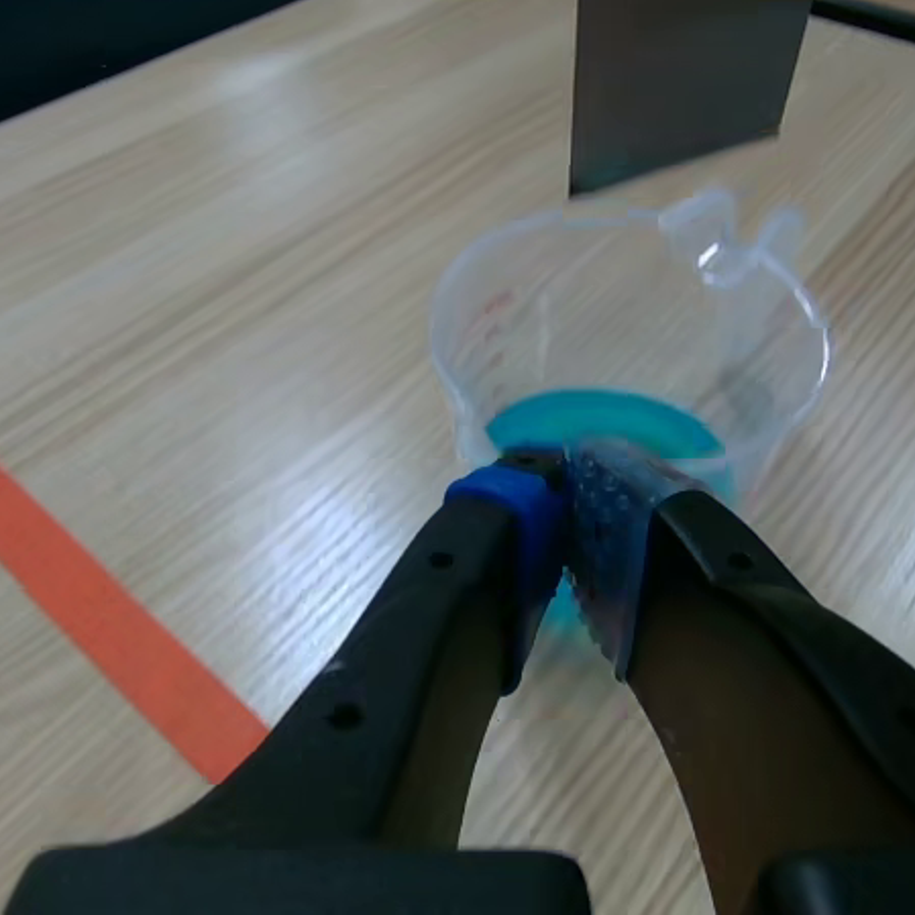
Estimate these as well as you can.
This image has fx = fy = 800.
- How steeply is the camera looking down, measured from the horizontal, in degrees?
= 50
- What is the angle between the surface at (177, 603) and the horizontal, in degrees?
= 0
